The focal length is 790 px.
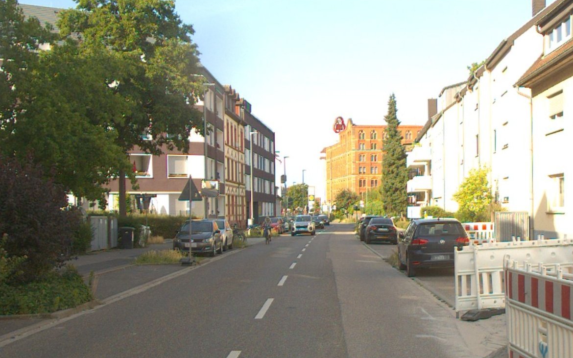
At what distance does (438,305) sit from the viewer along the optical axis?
1379 centimetres

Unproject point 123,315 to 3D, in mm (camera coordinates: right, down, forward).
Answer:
(-2712, 2167, 13323)

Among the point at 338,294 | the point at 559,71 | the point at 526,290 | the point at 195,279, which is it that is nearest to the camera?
the point at 526,290

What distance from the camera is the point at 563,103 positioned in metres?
26.5

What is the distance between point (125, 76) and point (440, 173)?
3536cm

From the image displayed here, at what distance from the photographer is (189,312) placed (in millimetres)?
13217

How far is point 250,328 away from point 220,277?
996cm

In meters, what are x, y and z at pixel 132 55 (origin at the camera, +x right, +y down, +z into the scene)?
(-8.21, -6.30, 43.62)

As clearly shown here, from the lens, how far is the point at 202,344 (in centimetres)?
974

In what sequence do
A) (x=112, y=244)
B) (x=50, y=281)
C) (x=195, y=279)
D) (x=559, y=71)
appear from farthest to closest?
(x=112, y=244), (x=559, y=71), (x=195, y=279), (x=50, y=281)

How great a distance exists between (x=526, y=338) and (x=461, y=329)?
3458 millimetres

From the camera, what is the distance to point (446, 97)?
66213 millimetres

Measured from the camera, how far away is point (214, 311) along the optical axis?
43.8 ft

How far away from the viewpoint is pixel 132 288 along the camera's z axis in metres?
18.2

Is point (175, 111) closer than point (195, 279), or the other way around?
point (195, 279)

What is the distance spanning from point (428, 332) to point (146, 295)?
786cm

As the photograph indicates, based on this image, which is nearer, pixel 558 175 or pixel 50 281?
pixel 50 281

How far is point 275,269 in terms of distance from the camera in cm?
2322

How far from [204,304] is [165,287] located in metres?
4.17

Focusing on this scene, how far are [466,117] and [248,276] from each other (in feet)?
121

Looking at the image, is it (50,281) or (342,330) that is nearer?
(342,330)

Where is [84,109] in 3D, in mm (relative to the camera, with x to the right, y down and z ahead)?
(-9368, -3078, 37936)

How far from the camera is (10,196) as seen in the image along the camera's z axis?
1457 cm
